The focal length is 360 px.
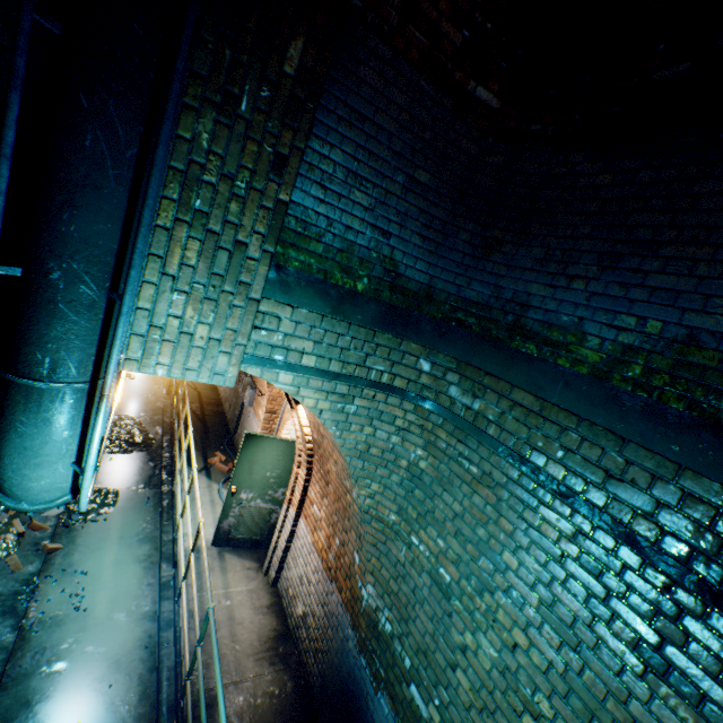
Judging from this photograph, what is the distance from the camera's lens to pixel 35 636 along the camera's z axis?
15.9ft

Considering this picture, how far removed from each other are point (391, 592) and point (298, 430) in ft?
8.00

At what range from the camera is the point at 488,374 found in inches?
122

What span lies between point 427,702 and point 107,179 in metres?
4.22

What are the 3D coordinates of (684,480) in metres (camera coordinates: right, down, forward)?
(1.72, 0.63, 1.93)

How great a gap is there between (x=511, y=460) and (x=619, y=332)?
1.16 meters

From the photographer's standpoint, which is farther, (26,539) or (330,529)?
(26,539)

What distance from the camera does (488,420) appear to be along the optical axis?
9.90 feet

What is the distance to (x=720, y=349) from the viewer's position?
1.91 meters

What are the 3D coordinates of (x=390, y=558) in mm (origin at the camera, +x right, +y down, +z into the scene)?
(289, 1975, 3621)

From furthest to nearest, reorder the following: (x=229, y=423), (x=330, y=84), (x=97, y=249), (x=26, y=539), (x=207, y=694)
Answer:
(x=229, y=423) → (x=26, y=539) → (x=207, y=694) → (x=330, y=84) → (x=97, y=249)

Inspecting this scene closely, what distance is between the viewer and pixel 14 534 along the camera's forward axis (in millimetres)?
5773

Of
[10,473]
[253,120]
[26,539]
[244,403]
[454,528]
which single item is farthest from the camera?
[244,403]

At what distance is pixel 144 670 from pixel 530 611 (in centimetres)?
537

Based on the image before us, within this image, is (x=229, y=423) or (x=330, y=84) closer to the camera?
(x=330, y=84)

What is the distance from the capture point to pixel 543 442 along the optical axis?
2.59m

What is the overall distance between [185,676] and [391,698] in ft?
7.48

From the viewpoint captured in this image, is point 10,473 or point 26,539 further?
point 26,539

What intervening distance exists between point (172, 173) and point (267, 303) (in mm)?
994

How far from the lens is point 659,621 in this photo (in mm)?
1896

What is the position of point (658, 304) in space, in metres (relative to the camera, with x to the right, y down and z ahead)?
(1.78, -0.34, 2.18)

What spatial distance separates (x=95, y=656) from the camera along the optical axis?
485cm

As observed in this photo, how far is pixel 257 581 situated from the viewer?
5.64m
